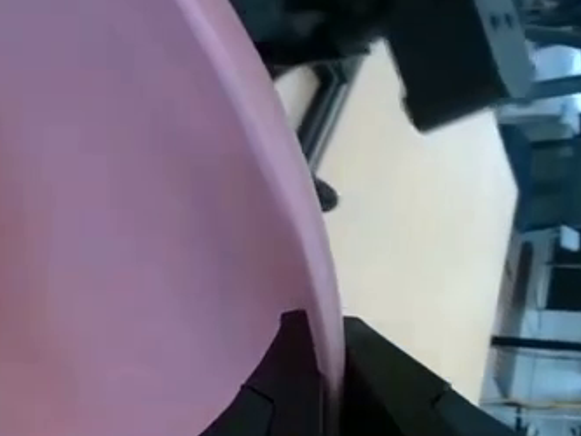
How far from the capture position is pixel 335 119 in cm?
66.9

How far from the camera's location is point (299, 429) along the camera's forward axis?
63 millimetres

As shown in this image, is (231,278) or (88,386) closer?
(231,278)

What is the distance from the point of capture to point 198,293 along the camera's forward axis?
129mm

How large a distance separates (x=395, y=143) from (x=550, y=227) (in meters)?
2.410

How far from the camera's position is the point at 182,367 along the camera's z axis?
0.465ft

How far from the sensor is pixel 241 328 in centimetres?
12.3

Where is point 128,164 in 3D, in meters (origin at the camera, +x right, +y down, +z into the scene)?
(-0.036, -0.011, 0.124)

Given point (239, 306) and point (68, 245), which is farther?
point (68, 245)

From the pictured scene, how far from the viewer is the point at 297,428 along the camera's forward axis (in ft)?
0.207

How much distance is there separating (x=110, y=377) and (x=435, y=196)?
0.849 metres

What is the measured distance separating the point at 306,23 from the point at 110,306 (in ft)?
0.370

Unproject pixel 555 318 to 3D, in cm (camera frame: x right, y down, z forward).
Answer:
(209.9, 80.0, 447.7)

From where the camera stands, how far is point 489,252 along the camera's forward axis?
1.215 metres

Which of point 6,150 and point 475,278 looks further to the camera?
point 475,278

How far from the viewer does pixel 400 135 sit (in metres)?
0.844

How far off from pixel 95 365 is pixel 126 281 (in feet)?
0.117

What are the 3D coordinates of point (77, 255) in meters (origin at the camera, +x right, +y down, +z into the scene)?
(-0.056, 0.010, 0.147)

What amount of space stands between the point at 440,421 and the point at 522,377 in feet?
13.213

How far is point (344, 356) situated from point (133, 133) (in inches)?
2.51

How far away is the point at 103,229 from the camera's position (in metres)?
0.138

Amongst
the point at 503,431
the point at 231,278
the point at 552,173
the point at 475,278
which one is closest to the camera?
the point at 503,431

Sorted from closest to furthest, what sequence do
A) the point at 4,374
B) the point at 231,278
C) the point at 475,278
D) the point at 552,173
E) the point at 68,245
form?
the point at 231,278 < the point at 68,245 < the point at 4,374 < the point at 475,278 < the point at 552,173
